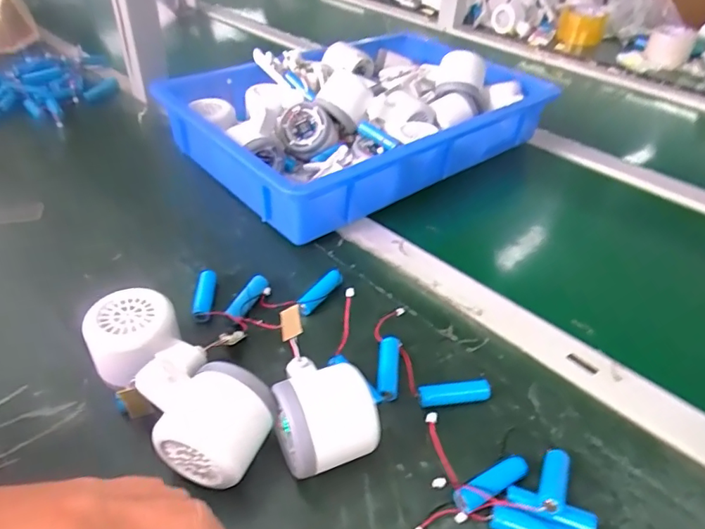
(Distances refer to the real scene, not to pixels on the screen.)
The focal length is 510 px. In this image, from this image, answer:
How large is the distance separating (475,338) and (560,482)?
131 mm

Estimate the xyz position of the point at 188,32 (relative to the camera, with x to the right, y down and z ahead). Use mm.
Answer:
(-339, -482, 1052)

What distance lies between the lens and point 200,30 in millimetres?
1059

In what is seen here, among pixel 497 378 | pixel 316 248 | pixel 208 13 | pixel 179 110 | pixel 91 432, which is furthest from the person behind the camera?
pixel 208 13

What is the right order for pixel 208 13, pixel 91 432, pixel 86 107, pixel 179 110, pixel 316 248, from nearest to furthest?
pixel 91 432, pixel 316 248, pixel 179 110, pixel 86 107, pixel 208 13

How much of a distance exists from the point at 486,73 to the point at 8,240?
57.1cm

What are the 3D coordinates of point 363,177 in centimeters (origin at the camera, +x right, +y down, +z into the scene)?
(1.0, -8.0, 46.6)

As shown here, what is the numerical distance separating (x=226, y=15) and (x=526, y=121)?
0.733 metres

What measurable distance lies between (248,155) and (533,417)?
32.8cm

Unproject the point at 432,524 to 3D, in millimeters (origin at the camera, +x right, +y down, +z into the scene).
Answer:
(48, 155, 303)

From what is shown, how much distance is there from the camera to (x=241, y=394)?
305 mm

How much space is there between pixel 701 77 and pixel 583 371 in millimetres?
805

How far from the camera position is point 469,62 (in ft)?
2.057

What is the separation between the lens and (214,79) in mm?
611

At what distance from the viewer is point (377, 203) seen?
1.704ft

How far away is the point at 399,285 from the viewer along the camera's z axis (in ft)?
1.495

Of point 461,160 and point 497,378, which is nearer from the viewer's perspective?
point 497,378

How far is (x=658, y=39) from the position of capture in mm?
962

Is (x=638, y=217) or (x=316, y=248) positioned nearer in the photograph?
(x=316, y=248)

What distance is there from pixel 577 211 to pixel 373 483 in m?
0.575

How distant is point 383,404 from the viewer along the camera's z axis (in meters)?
0.359

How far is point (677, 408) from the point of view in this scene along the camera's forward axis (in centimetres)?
37.2

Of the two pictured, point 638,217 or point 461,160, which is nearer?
point 461,160
